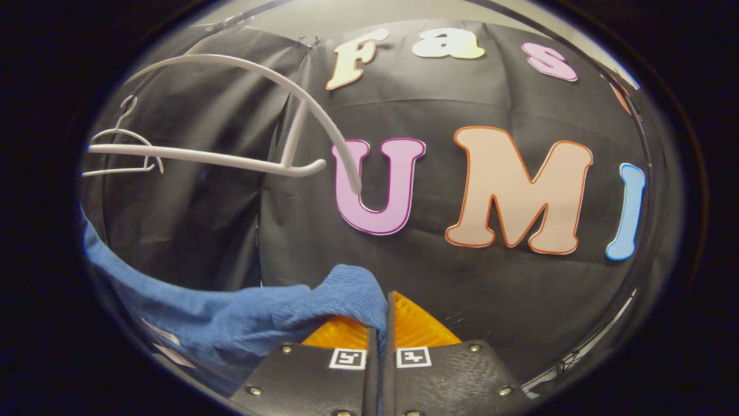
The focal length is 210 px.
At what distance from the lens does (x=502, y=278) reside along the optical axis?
0.356 metres

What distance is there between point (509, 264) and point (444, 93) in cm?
50.3

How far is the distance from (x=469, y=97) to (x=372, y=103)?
27.3 cm

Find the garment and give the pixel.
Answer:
(243,312)

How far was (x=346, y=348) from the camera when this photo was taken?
0.070 metres

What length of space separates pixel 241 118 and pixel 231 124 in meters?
0.052

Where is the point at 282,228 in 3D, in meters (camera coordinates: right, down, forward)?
(-0.333, 0.087, 0.700)

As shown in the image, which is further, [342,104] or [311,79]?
[311,79]

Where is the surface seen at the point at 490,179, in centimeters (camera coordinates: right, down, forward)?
(25.3, -6.9, 35.7)

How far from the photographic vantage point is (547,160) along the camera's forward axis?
0.942ft

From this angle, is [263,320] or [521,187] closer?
[263,320]

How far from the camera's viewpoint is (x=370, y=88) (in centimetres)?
51.2

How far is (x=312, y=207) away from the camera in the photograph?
0.628 m

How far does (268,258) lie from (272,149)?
0.516 meters

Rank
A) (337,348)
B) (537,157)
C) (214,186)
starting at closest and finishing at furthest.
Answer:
1. (337,348)
2. (537,157)
3. (214,186)

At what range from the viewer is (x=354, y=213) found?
0.550 meters

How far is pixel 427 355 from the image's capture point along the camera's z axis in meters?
0.055

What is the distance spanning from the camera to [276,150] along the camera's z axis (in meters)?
0.713
